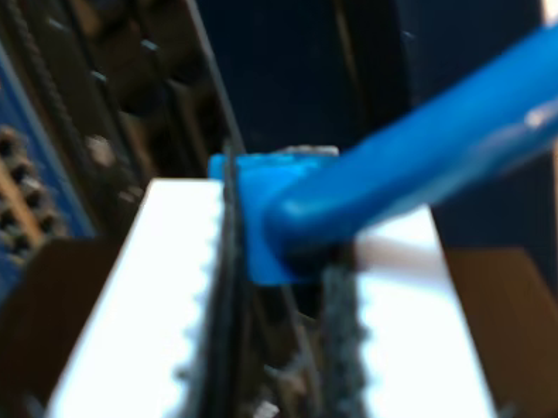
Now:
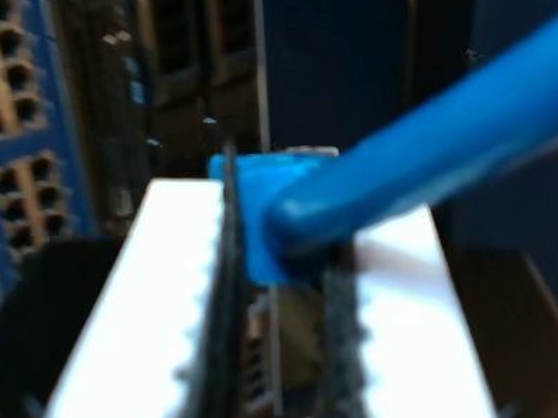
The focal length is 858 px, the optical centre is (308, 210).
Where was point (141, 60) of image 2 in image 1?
hidden
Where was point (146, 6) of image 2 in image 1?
[148, 159]
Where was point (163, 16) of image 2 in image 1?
[163, 162]
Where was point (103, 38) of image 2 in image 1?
[121, 195]
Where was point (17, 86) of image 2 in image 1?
hidden
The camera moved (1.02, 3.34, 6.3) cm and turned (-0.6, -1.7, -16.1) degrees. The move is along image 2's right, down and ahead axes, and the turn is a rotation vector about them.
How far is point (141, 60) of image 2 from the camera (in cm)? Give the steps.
Match in image 1: hidden, so can't triangulate
Estimated depth ≈ 34.3 cm
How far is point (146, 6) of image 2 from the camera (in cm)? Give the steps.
Match in image 1: (148, 159)
Lens distortion: small
Without the rotation = (148, 159) rotated by (0.6, 1.7, 16.1) degrees = (195, 112)
Shift in y = 112 - 6 = 106 px
Pixels from centre = 112 - 210 = -98 px
Depth = (focal length · move down - pixels from centre · move ahead) / shift = (858 · 3.34 - (-98) · 6.3) / 106 = (2865.72 - (-617.4)) / 106 = 3483.12 / 106 = 32.9 cm
